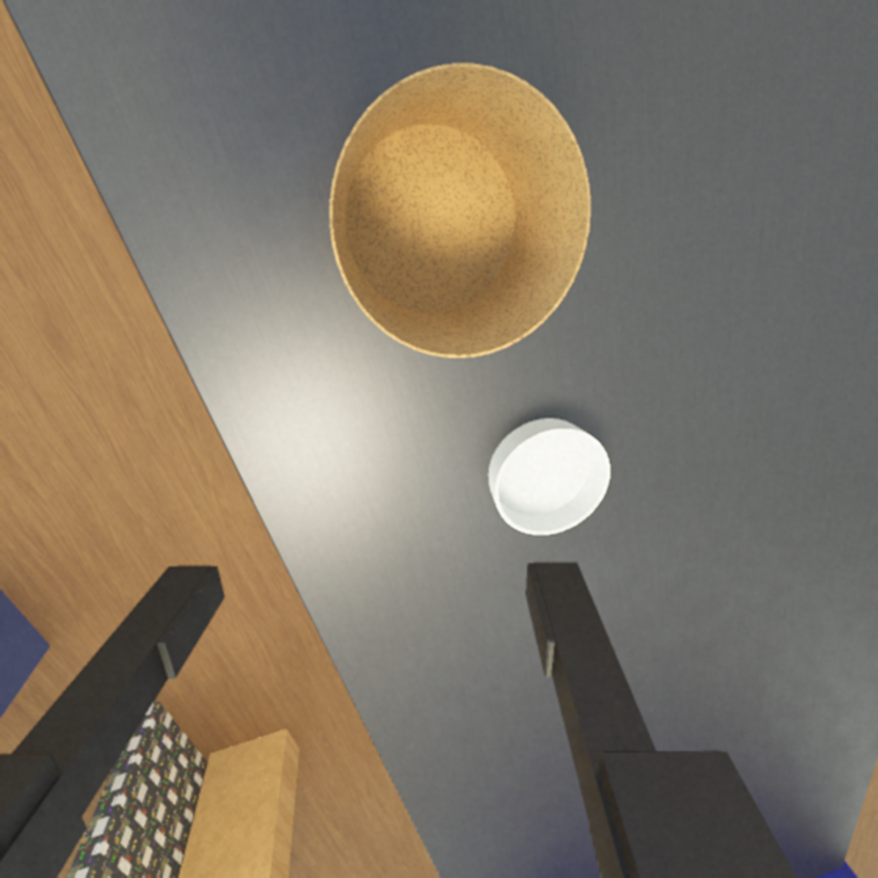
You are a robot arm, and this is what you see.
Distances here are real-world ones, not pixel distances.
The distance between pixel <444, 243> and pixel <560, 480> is 8.6 in.
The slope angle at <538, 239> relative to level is 86 degrees.
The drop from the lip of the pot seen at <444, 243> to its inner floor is 3.8 in.
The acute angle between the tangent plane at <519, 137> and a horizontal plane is 86 degrees.
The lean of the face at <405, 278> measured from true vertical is 90 degrees.
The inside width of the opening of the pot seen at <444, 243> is 4.9 in.
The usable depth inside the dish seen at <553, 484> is 0.9 in.
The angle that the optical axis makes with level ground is 63 degrees.
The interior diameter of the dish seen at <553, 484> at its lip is 3.6 in.
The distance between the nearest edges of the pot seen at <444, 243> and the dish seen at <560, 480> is 4.1 in.
